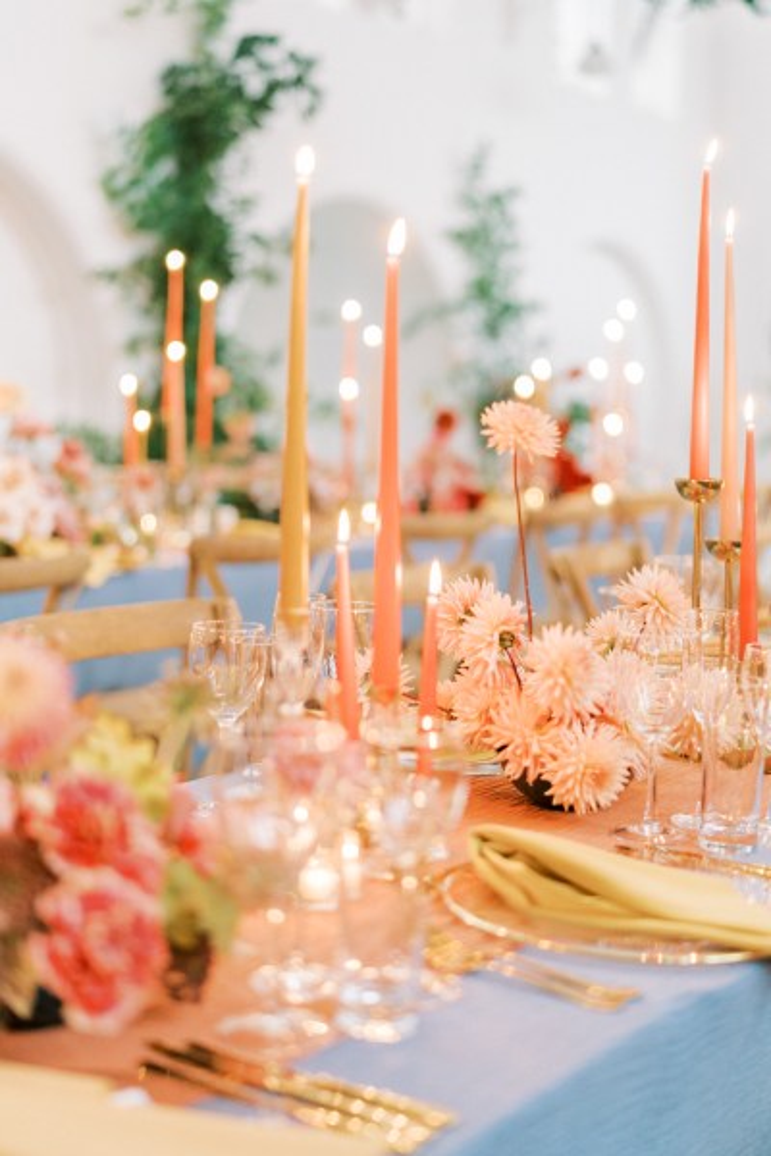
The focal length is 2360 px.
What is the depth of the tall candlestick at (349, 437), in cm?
277.2
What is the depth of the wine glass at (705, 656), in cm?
153.2
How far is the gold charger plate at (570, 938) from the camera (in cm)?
129.3
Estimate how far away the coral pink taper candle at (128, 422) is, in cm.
353.9
